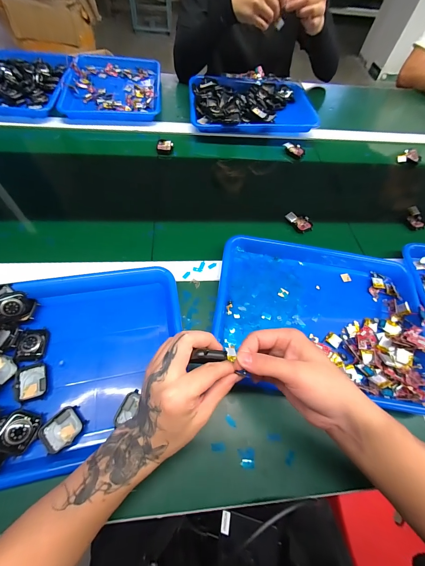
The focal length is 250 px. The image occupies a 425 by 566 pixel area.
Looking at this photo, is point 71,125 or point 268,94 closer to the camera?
point 71,125

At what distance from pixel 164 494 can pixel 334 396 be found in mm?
232

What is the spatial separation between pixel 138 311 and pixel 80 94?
651mm

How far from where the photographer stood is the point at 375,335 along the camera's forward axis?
393 mm

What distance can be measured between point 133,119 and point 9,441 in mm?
690

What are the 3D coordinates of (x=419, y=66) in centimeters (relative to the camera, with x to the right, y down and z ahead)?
(68.0, -71.1, 82.0)

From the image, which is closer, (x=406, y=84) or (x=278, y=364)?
(x=278, y=364)

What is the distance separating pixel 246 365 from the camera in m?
0.247

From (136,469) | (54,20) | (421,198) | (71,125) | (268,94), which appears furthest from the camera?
(54,20)

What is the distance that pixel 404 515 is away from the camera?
0.261 meters

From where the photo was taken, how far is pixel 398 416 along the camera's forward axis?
369 millimetres

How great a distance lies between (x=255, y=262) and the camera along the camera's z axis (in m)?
0.447

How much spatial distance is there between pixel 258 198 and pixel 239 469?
0.881 metres

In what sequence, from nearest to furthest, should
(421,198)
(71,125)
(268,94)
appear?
1. (71,125)
2. (268,94)
3. (421,198)

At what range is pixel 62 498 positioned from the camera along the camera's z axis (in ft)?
0.757

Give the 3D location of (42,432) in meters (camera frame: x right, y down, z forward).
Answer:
(-0.202, 0.178, 0.296)

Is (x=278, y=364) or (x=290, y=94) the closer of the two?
(x=278, y=364)

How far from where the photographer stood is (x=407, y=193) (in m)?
1.099

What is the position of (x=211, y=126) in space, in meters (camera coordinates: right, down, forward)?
(-0.001, -0.380, 0.604)

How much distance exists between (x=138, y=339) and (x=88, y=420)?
0.382 ft

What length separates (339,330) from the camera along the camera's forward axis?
402 mm

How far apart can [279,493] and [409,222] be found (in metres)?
0.558

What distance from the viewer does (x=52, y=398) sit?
0.324 metres
